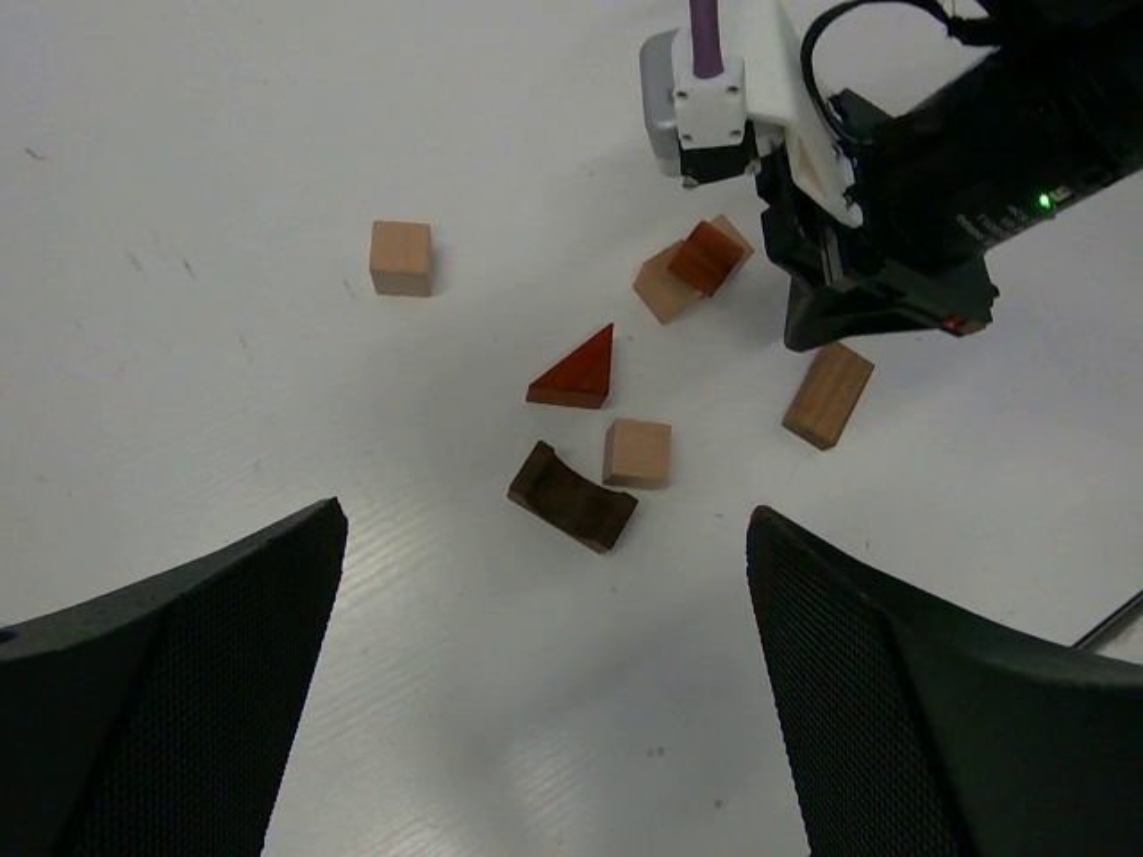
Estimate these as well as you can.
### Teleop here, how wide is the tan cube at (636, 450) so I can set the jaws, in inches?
about 1.3 inches

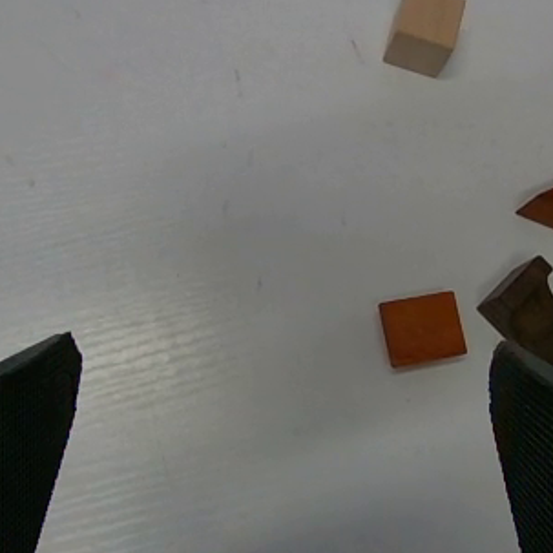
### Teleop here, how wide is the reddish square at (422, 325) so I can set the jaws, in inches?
about 1.4 inches

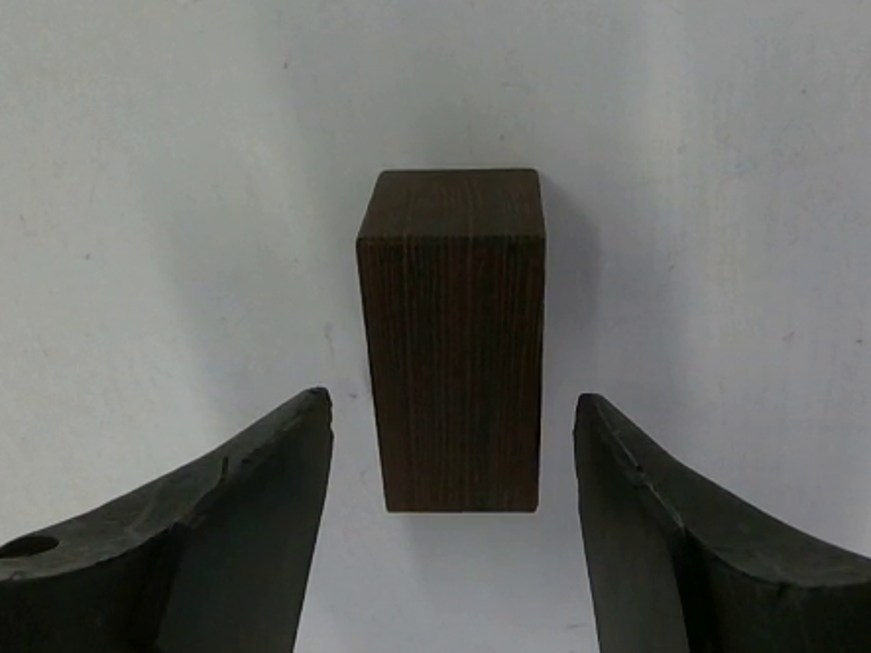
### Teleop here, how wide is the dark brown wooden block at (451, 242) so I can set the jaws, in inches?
about 1.0 inches

